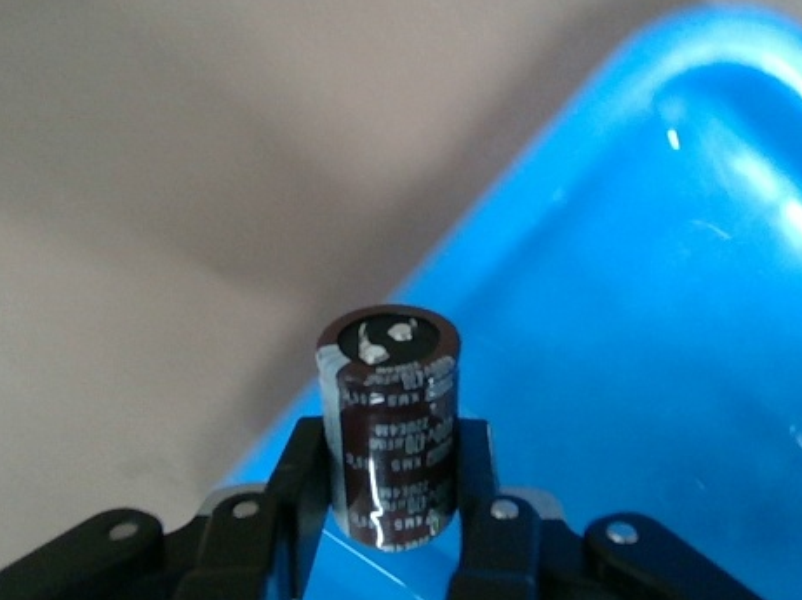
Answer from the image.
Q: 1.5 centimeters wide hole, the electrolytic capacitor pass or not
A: No.
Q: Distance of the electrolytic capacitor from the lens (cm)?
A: From the lens, the electrolytic capacitor is about 13.5 centimeters away.
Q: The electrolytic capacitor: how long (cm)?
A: The maximum extent of the electrolytic capacitor is roughly 5.3 centimeters.
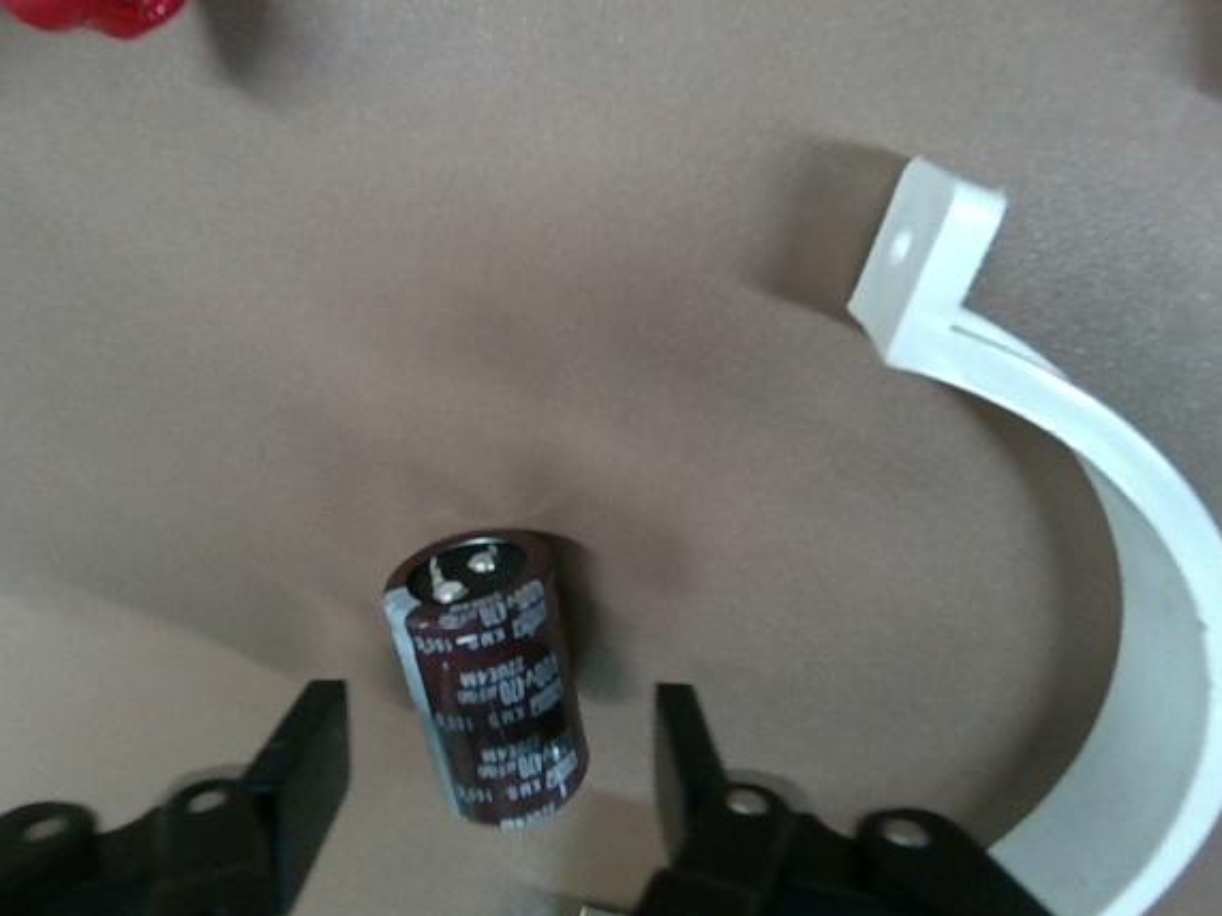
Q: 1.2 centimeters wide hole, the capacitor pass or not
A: No.
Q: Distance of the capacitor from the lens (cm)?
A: From the lens, the capacitor is about 14.0 centimeters away.
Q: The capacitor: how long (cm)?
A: The maximum extent of the capacitor is roughly 5.4 centimeters.
